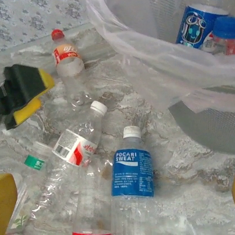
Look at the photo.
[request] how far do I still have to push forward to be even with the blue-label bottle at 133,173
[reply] 181 mm
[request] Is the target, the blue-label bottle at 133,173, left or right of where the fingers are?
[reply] Right
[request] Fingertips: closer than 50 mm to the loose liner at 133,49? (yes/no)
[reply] No
